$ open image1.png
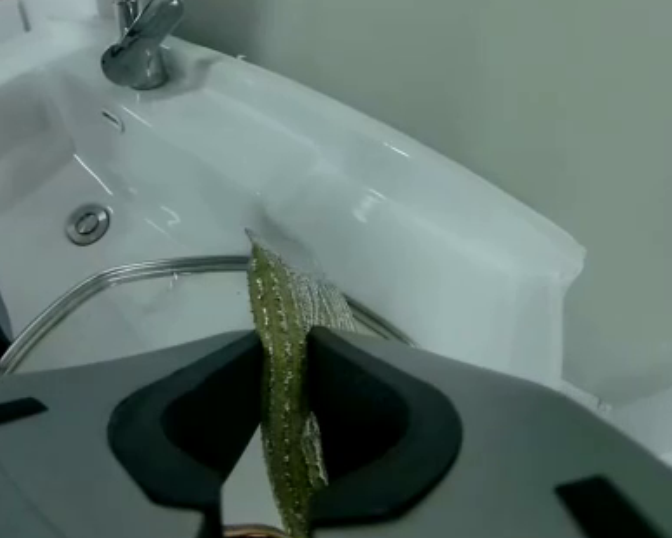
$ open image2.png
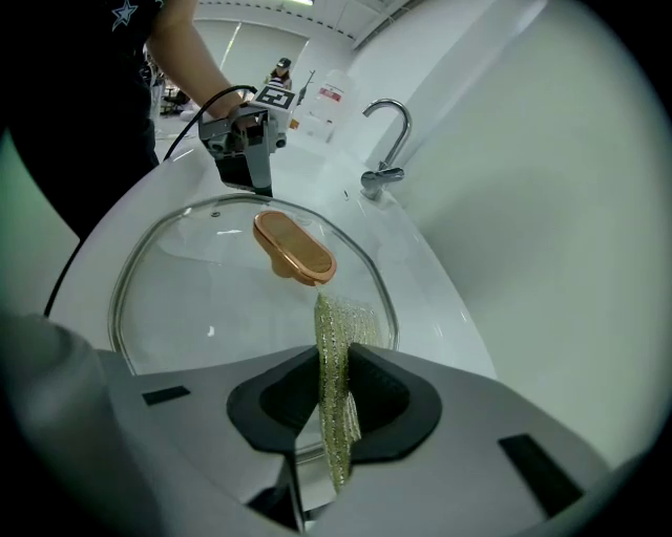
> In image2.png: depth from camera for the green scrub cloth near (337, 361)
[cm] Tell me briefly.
Its depth is about 9 cm.
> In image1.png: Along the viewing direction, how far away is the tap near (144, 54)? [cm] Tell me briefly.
The depth is 14 cm.
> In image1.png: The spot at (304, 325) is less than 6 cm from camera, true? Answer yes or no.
No.
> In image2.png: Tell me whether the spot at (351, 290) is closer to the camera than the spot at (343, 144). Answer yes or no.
Yes.
